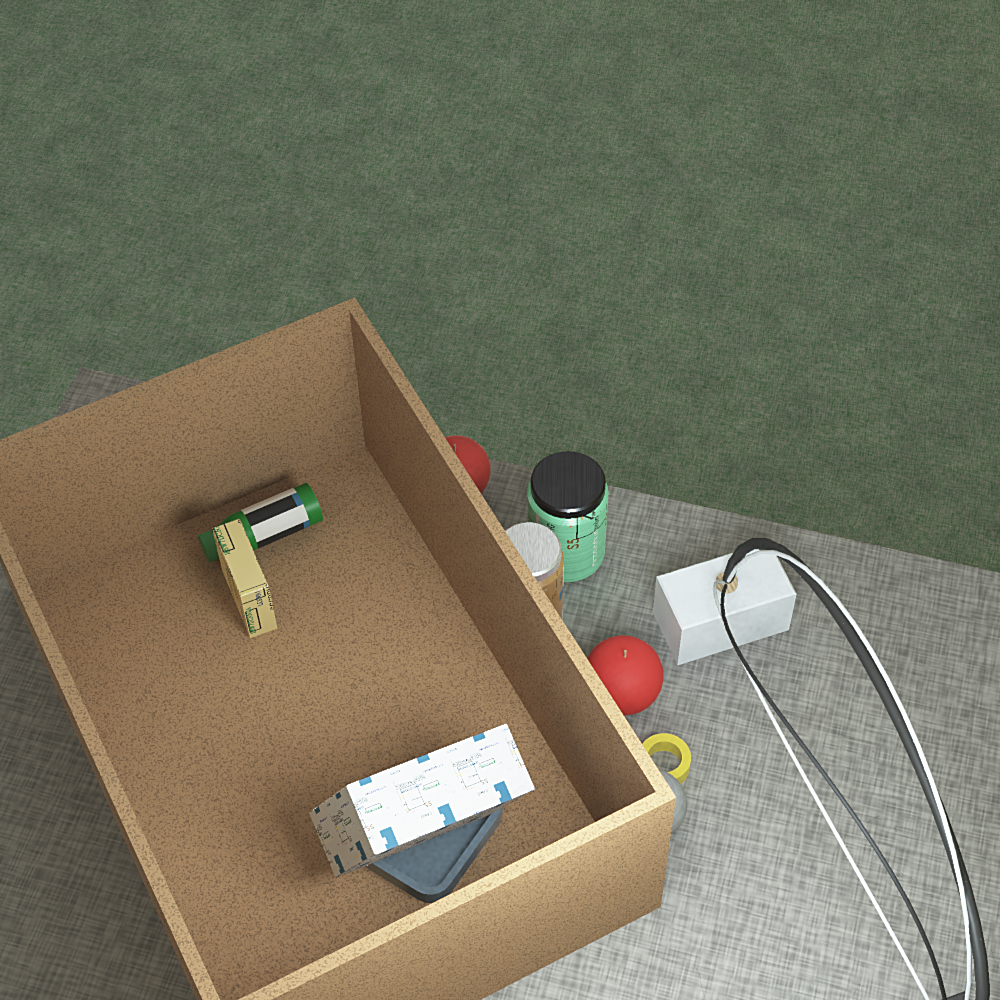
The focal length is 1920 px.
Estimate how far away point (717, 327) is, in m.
2.991
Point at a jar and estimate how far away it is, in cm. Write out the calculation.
Location: (571, 509)
Edges: (527, 516), (606, 516)
Apparent size = 606 - 527 = 79 px
Actual size ≈ 7.6 cm
Distance = focal length · actual size / apparent size = 1920 · 7.6 / 79 = 184.7 cm
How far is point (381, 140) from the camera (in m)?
3.235
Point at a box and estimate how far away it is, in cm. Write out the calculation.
Location: (245, 578)
Edges: (223, 524), (267, 631)
Apparent size = √((267 - 223)² + (631 - 524)²) = 116 px
Actual size ≈ 11.2 cm
Distance = focal length · actual size / apparent size = 1920 · 11.2 / 116 = 185.4 cm
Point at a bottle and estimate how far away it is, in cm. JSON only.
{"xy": [271, 519], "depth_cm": 191.2}
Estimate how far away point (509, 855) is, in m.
1.744
